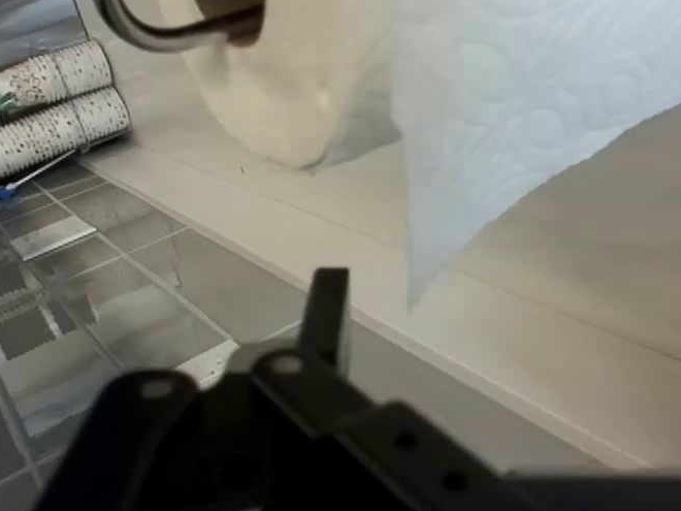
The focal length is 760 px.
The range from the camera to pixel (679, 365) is 21.3 in.
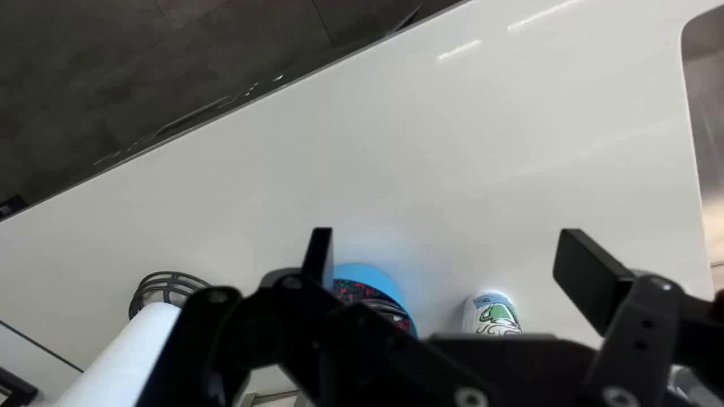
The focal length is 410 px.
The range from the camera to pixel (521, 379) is 3.3 in.
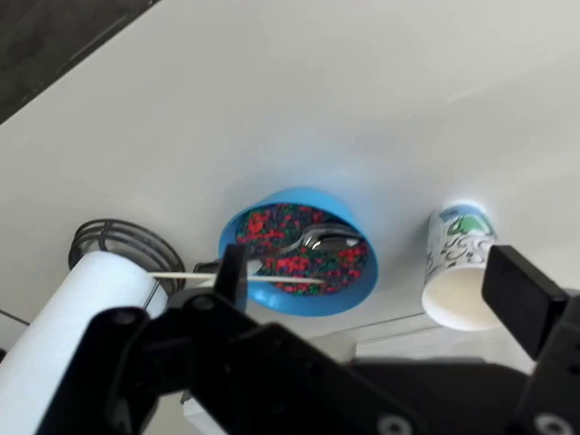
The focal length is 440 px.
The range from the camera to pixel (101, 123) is 19.5 in.
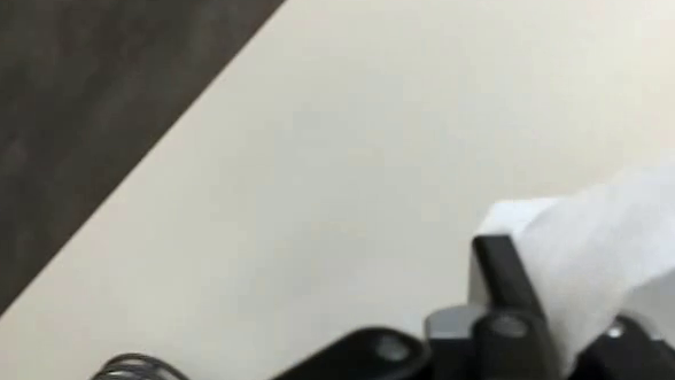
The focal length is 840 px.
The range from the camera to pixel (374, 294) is 20.2 in.
